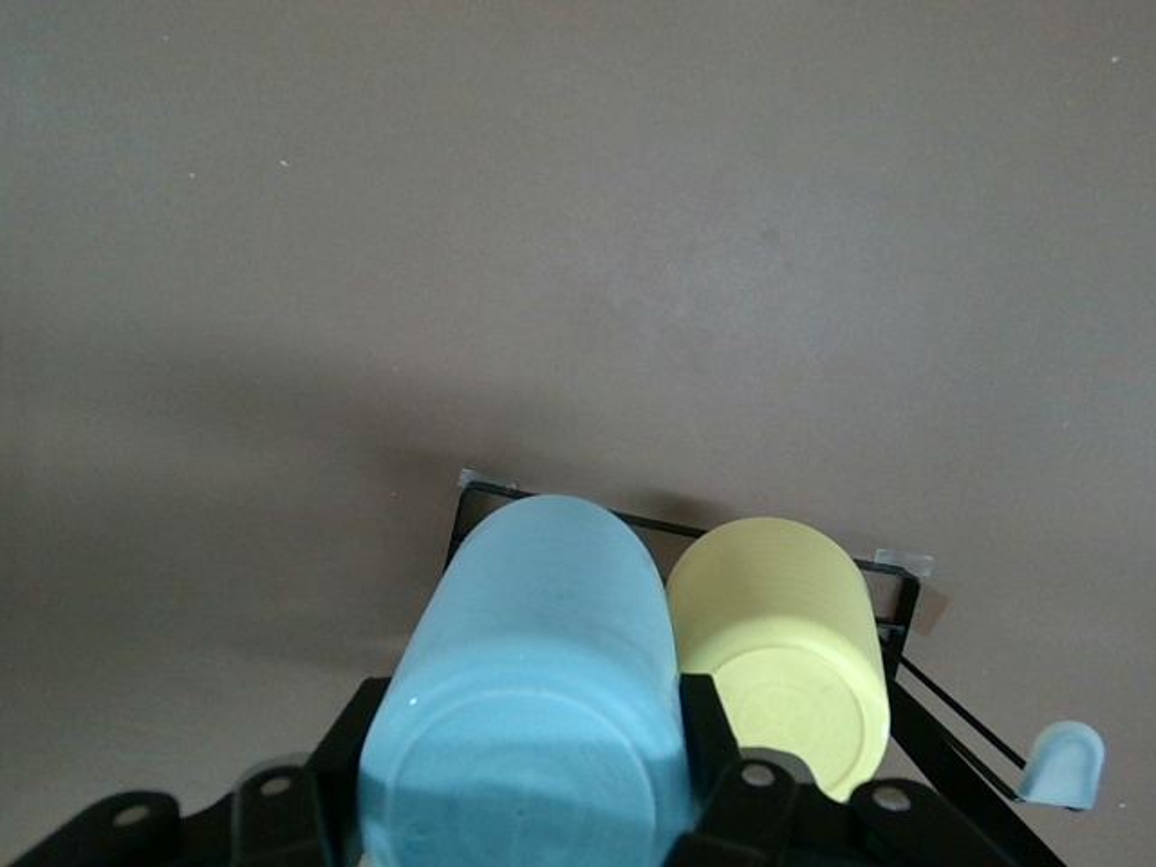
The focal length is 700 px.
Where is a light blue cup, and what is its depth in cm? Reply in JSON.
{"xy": [524, 745], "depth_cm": 11.2}
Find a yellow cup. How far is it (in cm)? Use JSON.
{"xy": [772, 615], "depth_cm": 18.5}
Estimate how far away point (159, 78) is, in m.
0.296
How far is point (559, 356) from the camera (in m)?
0.326
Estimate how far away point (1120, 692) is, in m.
0.374
